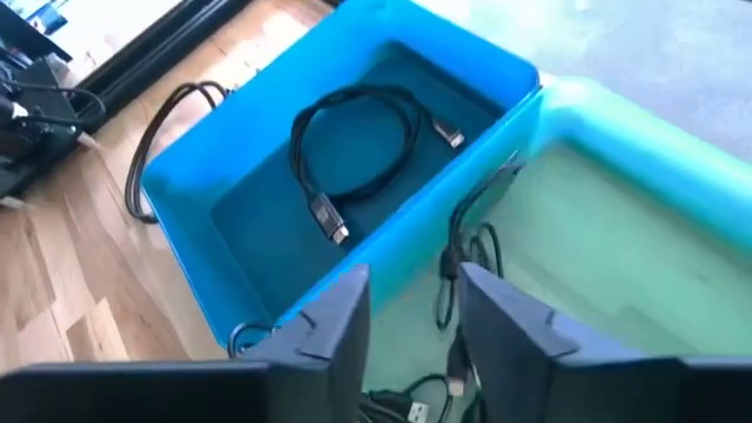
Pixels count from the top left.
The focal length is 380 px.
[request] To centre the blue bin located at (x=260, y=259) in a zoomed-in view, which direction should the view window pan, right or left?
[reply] left
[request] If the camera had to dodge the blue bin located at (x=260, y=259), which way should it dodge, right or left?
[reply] right
